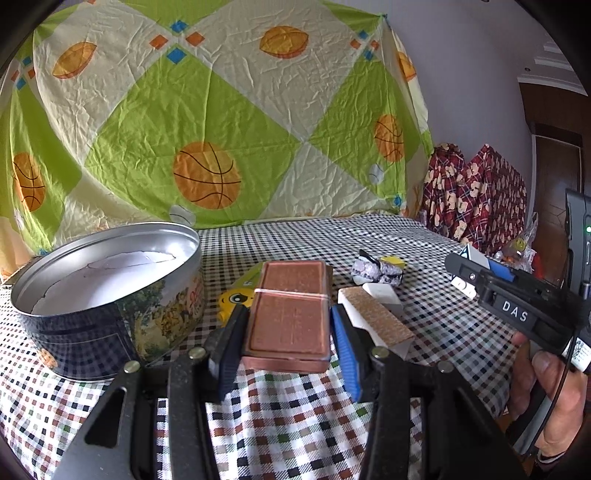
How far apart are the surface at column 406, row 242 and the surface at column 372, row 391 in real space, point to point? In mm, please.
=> roughly 467mm
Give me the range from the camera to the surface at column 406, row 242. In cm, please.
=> roughly 46.1cm
